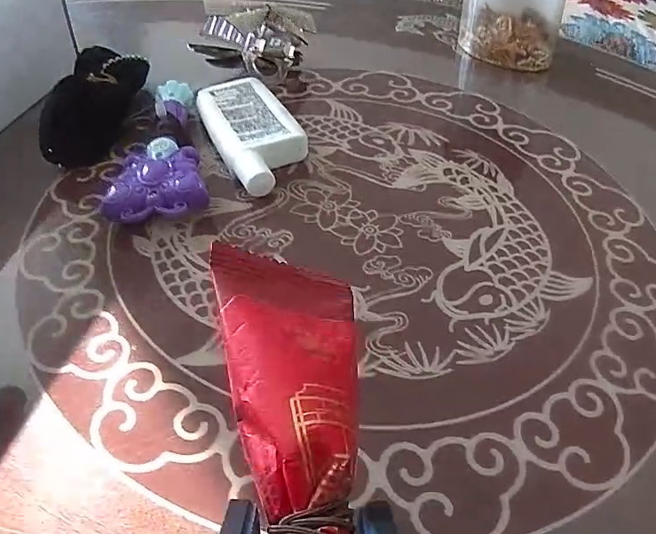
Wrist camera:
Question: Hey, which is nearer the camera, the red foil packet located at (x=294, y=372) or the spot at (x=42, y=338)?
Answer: the red foil packet located at (x=294, y=372)

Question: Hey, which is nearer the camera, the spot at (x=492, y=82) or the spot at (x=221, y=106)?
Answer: the spot at (x=221, y=106)

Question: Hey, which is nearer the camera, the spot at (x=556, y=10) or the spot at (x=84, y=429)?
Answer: the spot at (x=84, y=429)

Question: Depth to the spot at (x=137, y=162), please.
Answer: approximately 28.6 centimeters

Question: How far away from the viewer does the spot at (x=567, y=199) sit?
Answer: approximately 29.7 centimeters

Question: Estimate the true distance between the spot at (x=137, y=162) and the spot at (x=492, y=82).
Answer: approximately 26.5 centimeters

